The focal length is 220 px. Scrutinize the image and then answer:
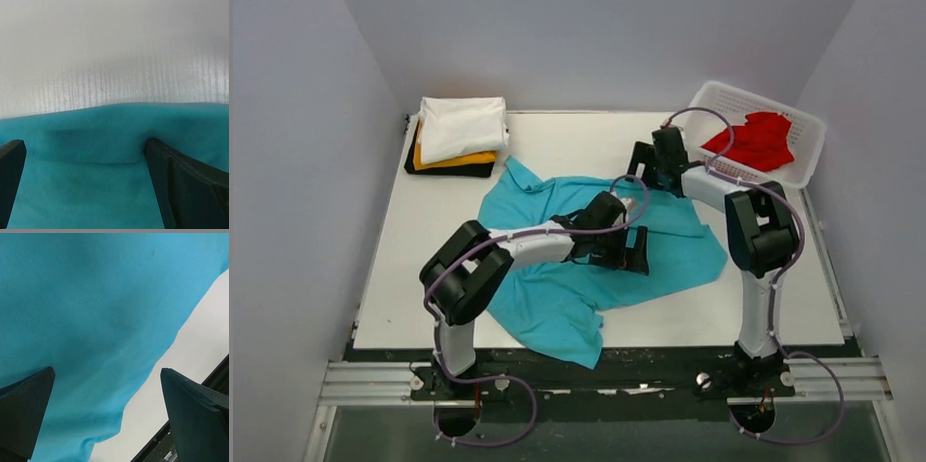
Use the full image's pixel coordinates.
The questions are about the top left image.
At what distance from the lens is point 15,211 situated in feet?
0.63

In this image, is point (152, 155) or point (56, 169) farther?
point (56, 169)

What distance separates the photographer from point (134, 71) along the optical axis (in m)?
0.15

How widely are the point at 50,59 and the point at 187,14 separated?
0.333 feet

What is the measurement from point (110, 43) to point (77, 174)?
0.10 m

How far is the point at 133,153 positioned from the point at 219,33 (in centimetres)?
9.7

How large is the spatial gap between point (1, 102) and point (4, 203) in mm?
99

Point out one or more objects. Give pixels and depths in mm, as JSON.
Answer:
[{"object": "cloth", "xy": [98, 131], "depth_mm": 162}]

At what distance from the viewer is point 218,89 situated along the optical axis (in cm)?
14.5

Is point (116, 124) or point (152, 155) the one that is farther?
point (116, 124)

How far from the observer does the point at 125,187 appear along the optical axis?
167 mm

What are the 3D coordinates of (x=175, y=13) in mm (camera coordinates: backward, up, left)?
(-145, 66, -39)

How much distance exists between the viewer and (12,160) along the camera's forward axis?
121mm

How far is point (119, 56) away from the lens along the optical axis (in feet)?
0.51

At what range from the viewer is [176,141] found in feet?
0.50

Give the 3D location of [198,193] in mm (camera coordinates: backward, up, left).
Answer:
(-80, -28, -30)

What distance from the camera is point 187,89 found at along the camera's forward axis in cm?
14.9
